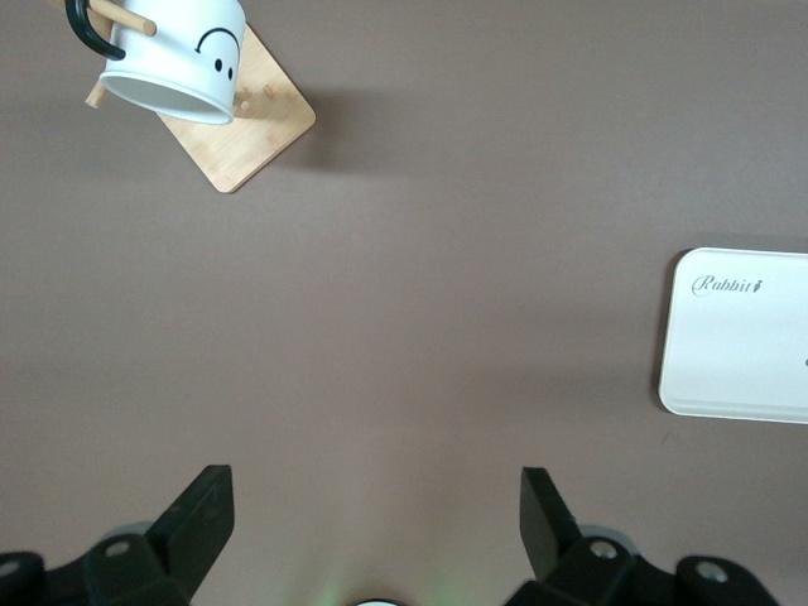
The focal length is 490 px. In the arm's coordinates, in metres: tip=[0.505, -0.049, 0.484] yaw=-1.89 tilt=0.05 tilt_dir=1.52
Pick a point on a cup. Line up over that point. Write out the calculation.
Cup: at (178, 72)
Where the gripper would land: (417, 318)
Gap right in the image ~ -0.158 m
Gap up in the image ~ 0.212 m
Image right, in the arm's axes = (cos(yaw), sin(yaw)) = (cos(-1.89), sin(-1.89)) = (-0.314, -0.949)
Image up, in the arm's axes = (-sin(yaw), cos(yaw)) = (0.949, -0.314)
Move = gap right * image right + gap up * image up = -0.158 * (-0.314, -0.949) + 0.212 * (0.949, -0.314) = (0.251, 0.083) m
Target = tip + move = (0.505, -0.049) + (0.251, 0.083) = (0.756, 0.034) m
Distance to move = sqrt(0.251**2 + 0.083**2) = 0.264 m
Lined up to begin with (within 0.02 m)? 0.264 >= 0.02, so no
